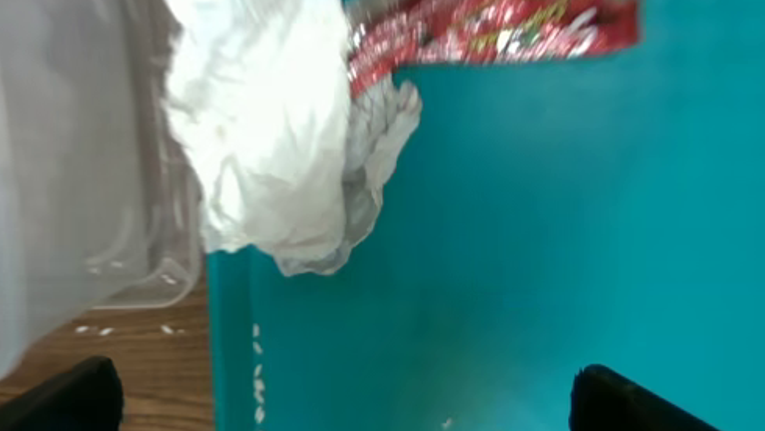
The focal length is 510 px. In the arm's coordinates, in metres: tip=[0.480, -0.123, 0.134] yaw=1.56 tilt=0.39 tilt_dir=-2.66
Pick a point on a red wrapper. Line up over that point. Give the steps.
Red wrapper: pixel (531, 0)
Going straight down, the gripper lands at: (404, 245)
Error right in the picture ≈ 0.047 m
Error up in the picture ≈ 0.100 m
Picture right, in the arm's axes = (cos(yaw), sin(yaw)) = (cos(1.56), sin(1.56)) = (0.011, 1.000)
Picture up, in the arm's axes = (-sin(yaw), cos(yaw)) = (-1.000, 0.011)
Move = error right × picture right + error up × picture up = 0.047 × (0.011, 1.000) + 0.100 × (-1.000, 0.011) = (-0.099, 0.048) m
New position = tip + move = (0.480, -0.123) + (-0.099, 0.048) = (0.381, -0.075) m
Length of the move = √((-0.099)² + 0.048²) = 0.110 m
Lined up already (within 0.02 m)? 0.110 ≥ 0.02, so no
